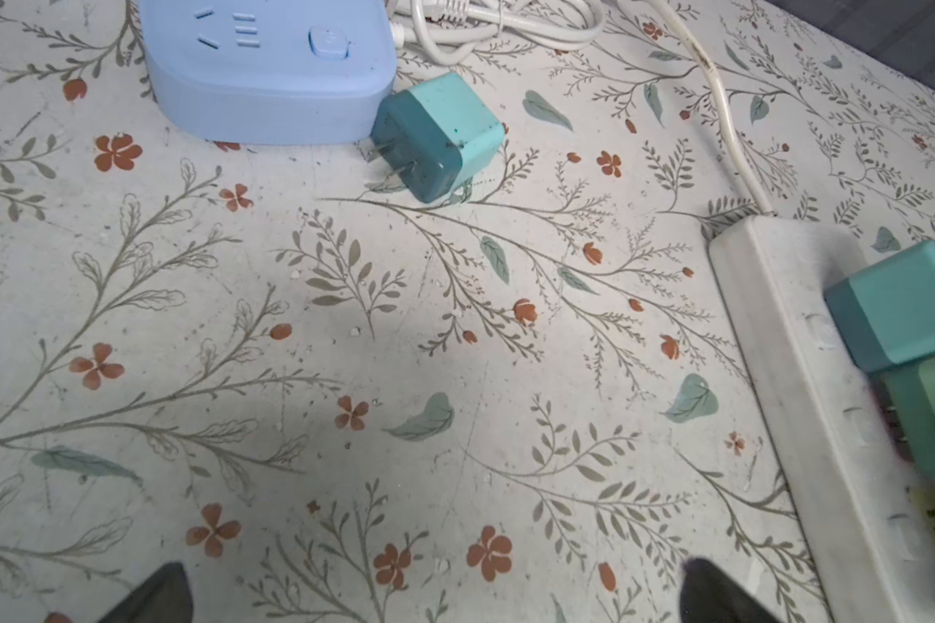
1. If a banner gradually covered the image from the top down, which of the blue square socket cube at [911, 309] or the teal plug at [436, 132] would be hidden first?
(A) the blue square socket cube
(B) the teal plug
B
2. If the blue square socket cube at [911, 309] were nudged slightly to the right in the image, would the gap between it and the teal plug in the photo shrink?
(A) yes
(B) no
B
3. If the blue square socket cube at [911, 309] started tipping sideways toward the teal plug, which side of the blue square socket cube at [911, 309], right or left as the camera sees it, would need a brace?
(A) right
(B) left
B
